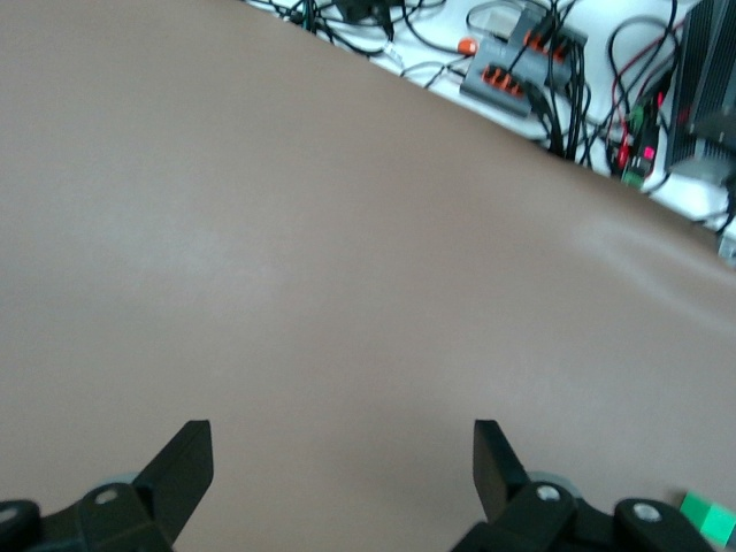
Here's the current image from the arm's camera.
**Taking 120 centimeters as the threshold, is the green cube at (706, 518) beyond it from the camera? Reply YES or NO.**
NO.

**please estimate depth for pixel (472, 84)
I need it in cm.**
58.2 centimeters.

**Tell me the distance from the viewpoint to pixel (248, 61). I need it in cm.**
55.0 centimeters.

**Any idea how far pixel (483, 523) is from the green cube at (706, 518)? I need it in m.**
0.588 meters.

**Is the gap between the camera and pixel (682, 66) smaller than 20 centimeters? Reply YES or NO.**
NO.

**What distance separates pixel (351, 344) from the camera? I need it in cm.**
51.6 centimeters.

